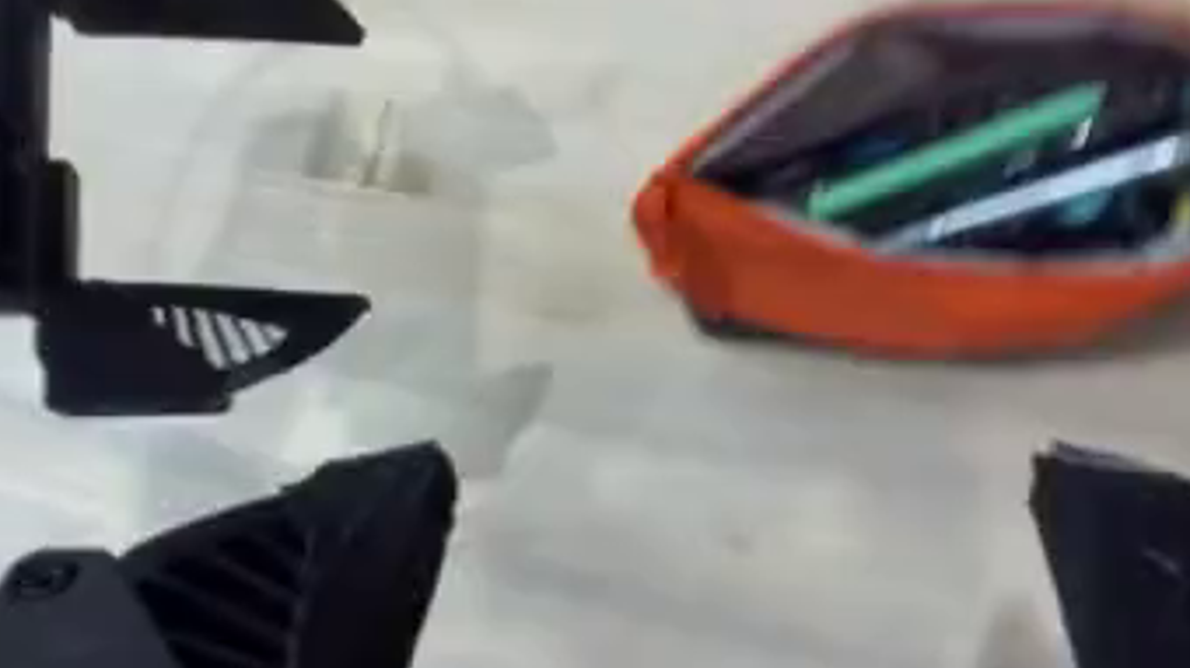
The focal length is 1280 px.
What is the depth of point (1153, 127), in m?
0.443
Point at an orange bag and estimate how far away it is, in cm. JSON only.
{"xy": [771, 274], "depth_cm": 46.0}
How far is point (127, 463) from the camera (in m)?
0.632
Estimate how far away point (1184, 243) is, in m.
0.423
